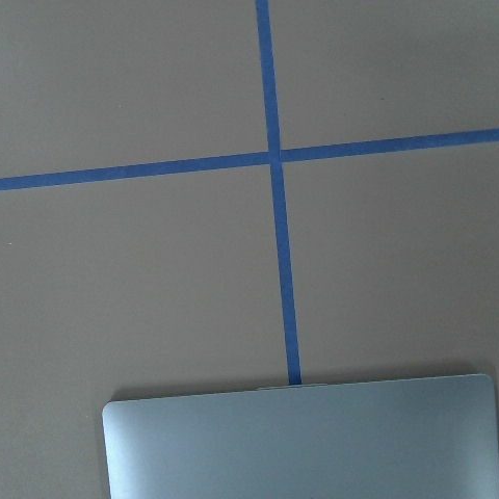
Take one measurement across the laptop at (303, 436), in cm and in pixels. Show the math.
True span: about 30.1 cm
Edges: (104, 436), (497, 436)
Span in pixels = 497 - 104 = 393 px
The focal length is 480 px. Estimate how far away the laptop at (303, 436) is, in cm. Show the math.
Distance from the camera = focal length * true span / span in pixels = 480 * 30.1 / 393 = 36.8 cm
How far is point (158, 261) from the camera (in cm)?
38.7
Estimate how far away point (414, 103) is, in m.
0.362
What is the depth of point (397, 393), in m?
0.365
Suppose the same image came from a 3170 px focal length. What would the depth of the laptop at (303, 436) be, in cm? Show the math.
Distance from the camera = focal length * true span / span in pixels = 3170 * 30.1 / 393 = 242.8 cm
